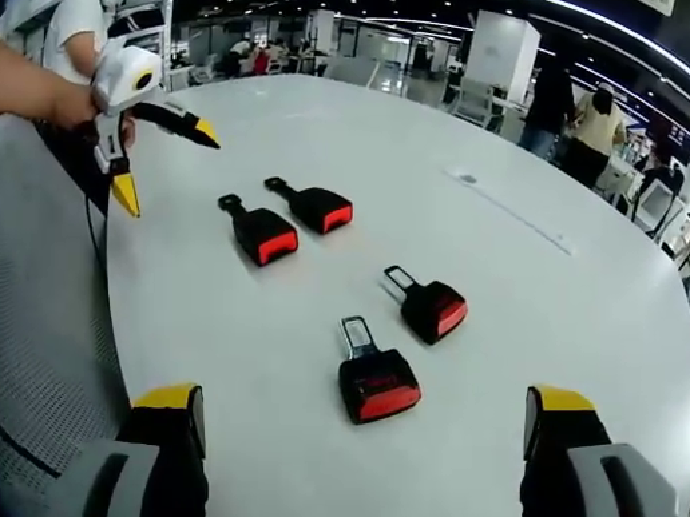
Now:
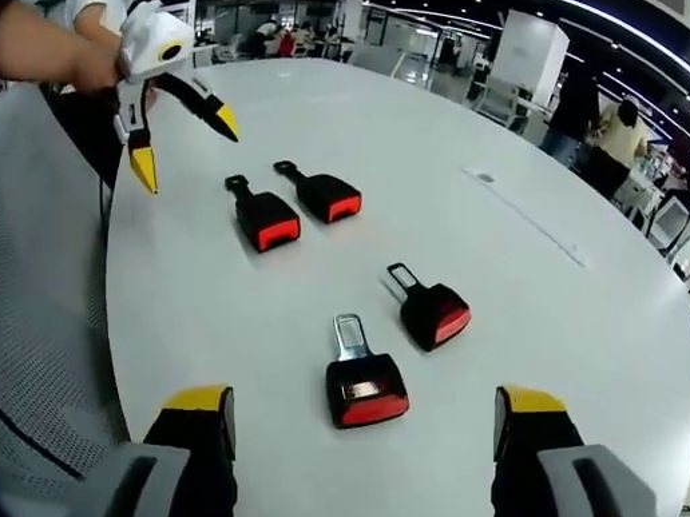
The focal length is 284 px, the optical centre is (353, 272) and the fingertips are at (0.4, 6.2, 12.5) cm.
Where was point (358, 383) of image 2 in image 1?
[371, 379]
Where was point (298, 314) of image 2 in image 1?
[304, 321]
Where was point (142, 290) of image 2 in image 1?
[146, 310]
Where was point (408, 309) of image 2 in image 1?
[408, 307]
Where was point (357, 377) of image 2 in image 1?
[369, 373]
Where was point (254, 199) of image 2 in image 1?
[249, 216]
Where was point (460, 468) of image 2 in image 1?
[477, 454]
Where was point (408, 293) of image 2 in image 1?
[406, 292]
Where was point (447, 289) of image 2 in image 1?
[443, 285]
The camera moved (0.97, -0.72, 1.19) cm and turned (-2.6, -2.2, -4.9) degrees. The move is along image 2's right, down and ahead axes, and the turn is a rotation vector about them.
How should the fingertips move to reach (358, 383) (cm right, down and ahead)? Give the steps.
In image 1: (371, 379)
Lens distortion: small
Corrected for the turn = (371, 379) rotated by (2.6, 2.2, 4.9) degrees = (373, 366)
Parallax in y = 366 − 383 = -17 px
Pixels from centre = 366 − 272 = 94 px
Depth = (focal length × move down − pixels from centre × move ahead) / parallax = (284 × (-0.72) − 94 × 1.19) / (-17) = (-204.48 − 111.86) / (-17) = -316.34 / (-17) = 18.6 cm
Right of the camera ≈ 0.4 cm
Down from the camera ≈ 7.8 cm
Offset = (right, down, depth) − fingertips = (0.4, 7.8, 18.6) − (0.4, 6.2, 12.5) = (0.0, 1.6, 6.1) cm
Would the fingertips close on that exact spot? no
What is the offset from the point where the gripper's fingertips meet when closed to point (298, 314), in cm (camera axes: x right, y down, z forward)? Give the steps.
In image 1: (304, 321)
Lens distortion: small
Corrected for the turn = (304, 321) rotated by (2.6, 2.2, 4.9) degrees = (312, 304)
Parallax in x = 312 − 298 = 14 px
Pixels from centre = 312 − 353 = -41 px
Depth = (focal length × move right − pixels from centre × move ahead) / parallax = (284 × 0.97 − (-41) × 1.19) / 14 = (275.48 − (-48.79)) / 14 = 324.27 / 14 = 23.2 cm
Right of the camera = (x − centre x) × depth / focal length = (298 − 353) × 23.2 / 284 = -4.5 cm
Down from the camera = (y − centre y) × depth / focal length = (314 − 272) × 23.2 / 284 = 3.4 cm
Offset = (right, down, depth) − fingertips = (-4.5, 3.4, 23.2) − (0.4, 6.2, 12.5) = (-4.9, -2.8, 10.7) cm
Would the fingertips close on that exact spot? no
